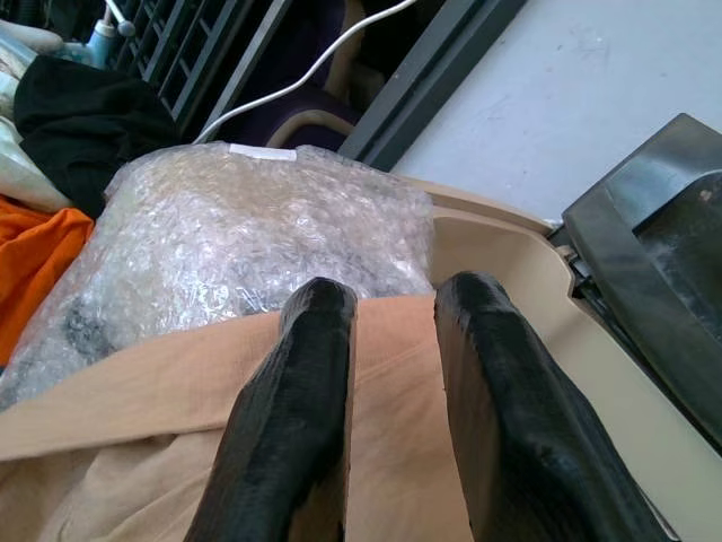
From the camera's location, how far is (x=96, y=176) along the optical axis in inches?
15.99

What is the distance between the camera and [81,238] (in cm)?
35.3

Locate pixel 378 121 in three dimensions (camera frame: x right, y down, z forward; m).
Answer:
(0.028, -0.238, 0.766)

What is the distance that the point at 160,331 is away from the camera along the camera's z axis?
165 mm

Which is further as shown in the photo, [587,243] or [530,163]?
[530,163]

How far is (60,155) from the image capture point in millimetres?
412

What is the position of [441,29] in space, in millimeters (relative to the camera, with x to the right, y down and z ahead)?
(118, -346, 676)

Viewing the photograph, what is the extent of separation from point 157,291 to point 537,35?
0.67 meters

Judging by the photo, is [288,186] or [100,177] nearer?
[288,186]

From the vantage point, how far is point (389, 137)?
2.509 ft

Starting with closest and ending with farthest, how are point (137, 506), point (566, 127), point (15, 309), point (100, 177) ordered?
point (137, 506)
point (15, 309)
point (100, 177)
point (566, 127)

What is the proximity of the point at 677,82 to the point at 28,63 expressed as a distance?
74.9 cm

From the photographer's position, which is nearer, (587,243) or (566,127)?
(587,243)

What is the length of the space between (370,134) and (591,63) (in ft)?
1.12

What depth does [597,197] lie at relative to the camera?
458mm

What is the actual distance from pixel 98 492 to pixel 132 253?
99 millimetres

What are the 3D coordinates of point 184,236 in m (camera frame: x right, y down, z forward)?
(-0.071, -0.011, 0.183)

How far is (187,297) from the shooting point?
16.8cm

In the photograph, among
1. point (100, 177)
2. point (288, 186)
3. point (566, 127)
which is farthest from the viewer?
point (566, 127)

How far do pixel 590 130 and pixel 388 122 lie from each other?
30.9 cm

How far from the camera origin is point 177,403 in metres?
0.11

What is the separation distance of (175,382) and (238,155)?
0.464ft

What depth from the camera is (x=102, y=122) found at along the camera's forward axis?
0.44m
